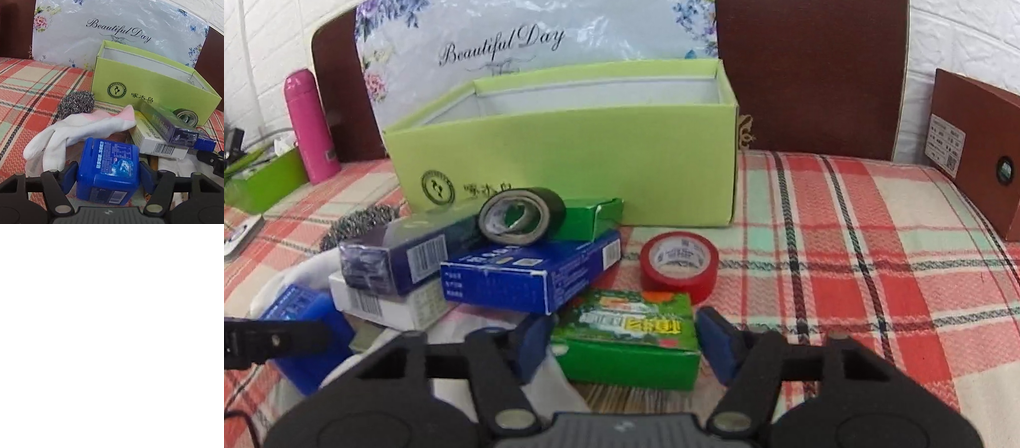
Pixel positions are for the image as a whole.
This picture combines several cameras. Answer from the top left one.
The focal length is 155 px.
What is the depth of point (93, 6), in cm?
30.7
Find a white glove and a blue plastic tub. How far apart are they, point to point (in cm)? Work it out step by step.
White glove: pixel (68, 135), depth ≈ 16.7 cm
Blue plastic tub: pixel (108, 168), depth ≈ 12.8 cm
Offset across the image ≈ 5.1 cm
Depth offset = 16.7 − 12.8 = 3.9 cm
Total distance = √(offset across the image² + depth offset²) = √(5.1² + 3.9²) = 6.4 cm
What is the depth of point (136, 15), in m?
0.317
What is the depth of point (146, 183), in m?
0.107
